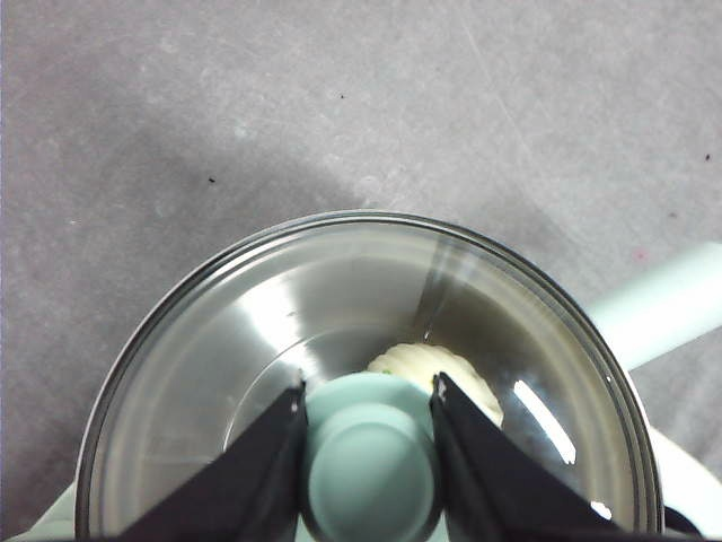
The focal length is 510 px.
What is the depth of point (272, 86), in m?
0.347
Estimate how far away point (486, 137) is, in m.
0.340
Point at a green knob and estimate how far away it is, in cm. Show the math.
Location: (371, 463)
Edge pixels: (305, 456), (436, 456)
Size in pixels = 436 - 305 = 131 px
Real size: about 2.6 cm
Depth = focal length * real size / size in pixels = 510 * 2.6 / 131 = 10.1 cm
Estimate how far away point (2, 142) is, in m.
0.330
